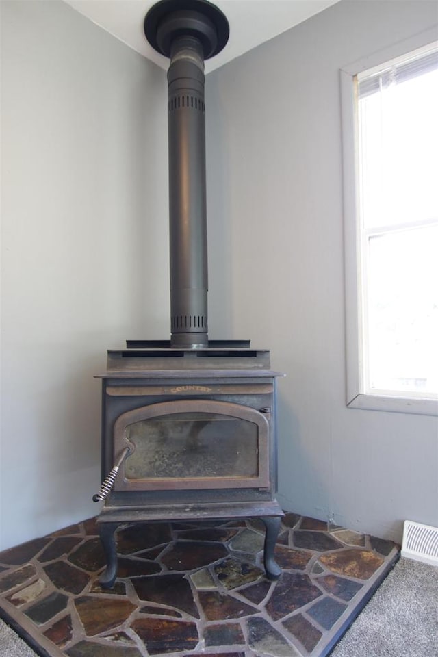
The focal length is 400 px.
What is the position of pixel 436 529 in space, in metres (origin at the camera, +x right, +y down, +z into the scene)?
(0.83, 0.77, 1.53)

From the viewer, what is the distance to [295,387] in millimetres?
1948

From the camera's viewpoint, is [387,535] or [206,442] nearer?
[206,442]

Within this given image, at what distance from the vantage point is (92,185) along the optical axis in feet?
6.47

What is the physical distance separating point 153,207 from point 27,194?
705mm

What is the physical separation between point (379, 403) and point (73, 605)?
134 centimetres

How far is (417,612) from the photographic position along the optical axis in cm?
123

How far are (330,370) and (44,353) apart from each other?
129 centimetres

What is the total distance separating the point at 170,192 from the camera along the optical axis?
5.97 ft

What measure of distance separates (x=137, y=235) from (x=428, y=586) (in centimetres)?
198

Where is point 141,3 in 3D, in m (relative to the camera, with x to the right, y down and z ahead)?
(-0.36, -1.50, 1.84)

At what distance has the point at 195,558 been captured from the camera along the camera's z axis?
1529 millimetres

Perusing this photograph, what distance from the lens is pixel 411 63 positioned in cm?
167

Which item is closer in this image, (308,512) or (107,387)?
(107,387)

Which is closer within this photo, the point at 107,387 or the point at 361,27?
the point at 107,387

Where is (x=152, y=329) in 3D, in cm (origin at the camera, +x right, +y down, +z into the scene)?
(-37, 1, 221)

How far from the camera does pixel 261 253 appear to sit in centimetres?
210

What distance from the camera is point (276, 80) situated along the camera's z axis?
2.06 metres

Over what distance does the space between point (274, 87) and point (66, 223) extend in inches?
50.1

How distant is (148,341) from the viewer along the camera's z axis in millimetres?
1745

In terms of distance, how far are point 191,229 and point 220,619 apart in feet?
4.71
